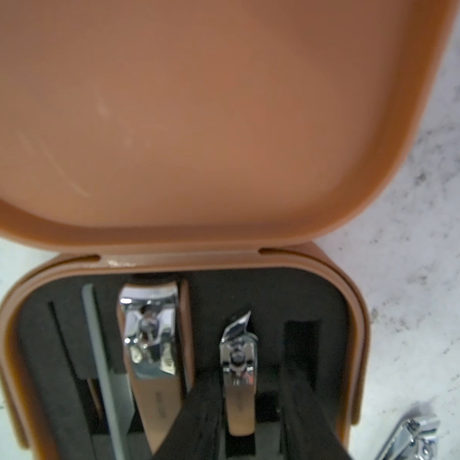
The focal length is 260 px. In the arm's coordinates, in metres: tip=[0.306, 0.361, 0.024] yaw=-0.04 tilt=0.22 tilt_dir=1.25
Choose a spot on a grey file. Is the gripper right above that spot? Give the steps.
Grey file: at (100, 350)
Spot straight below the gripper: (250, 373)
Error right in the image ≈ -0.046 m
Error up in the image ≈ 0.019 m
Image right, in the arm's axes = (cos(yaw), sin(yaw)) = (cos(-0.04), sin(-0.04)) = (0.999, -0.040)
Image up, in the arm's axes = (-sin(yaw), cos(yaw)) = (0.040, 0.999)
Move = error right * image right + error up * image up = -0.046 * (0.999, -0.040) + 0.019 * (0.040, 0.999) = (-0.045, 0.021) m
New position = tip + move = (0.306, 0.361) + (-0.045, 0.021) = (0.261, 0.382) m
Distance to move = sqrt((-0.045)^2 + 0.021^2) = 0.050 m
Lined up (within 0.02 m)? 0.050 >= 0.02, so no
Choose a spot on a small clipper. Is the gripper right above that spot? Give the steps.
Small clipper: at (237, 378)
Spot straight below the gripper: (250, 373)
Error right in the image ≈ -0.004 m
Error up in the image ≈ 0.009 m
Image right, in the arm's axes = (cos(yaw), sin(yaw)) = (cos(-0.04), sin(-0.04)) = (0.999, -0.040)
Image up, in the arm's axes = (-sin(yaw), cos(yaw)) = (0.040, 0.999)
Move = error right * image right + error up * image up = -0.004 * (0.999, -0.040) + 0.009 * (0.040, 0.999) = (-0.004, 0.009) m
New position = tip + move = (0.306, 0.361) + (-0.004, 0.009) = (0.302, 0.370) m
Distance to move = sqrt((-0.004)^2 + 0.009^2) = 0.010 m
Lined up (within 0.02 m)? 0.010 < 0.02, so yes
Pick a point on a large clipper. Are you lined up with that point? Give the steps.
Large clipper: at (156, 358)
Spot straight below the gripper: (250, 373)
Error right in the image ≈ -0.027 m
Error up in the image ≈ 0.021 m
Image right, in the arm's axes = (cos(yaw), sin(yaw)) = (cos(-0.04), sin(-0.04)) = (0.999, -0.040)
Image up, in the arm's axes = (-sin(yaw), cos(yaw)) = (0.040, 0.999)
Move = error right * image right + error up * image up = -0.027 * (0.999, -0.040) + 0.021 * (0.040, 0.999) = (-0.026, 0.022) m
New position = tip + move = (0.306, 0.361) + (-0.026, 0.022) = (0.280, 0.383) m
Distance to move = sqrt((-0.026)^2 + 0.022^2) = 0.034 m
Lined up (within 0.02 m)? 0.034 >= 0.02, so no
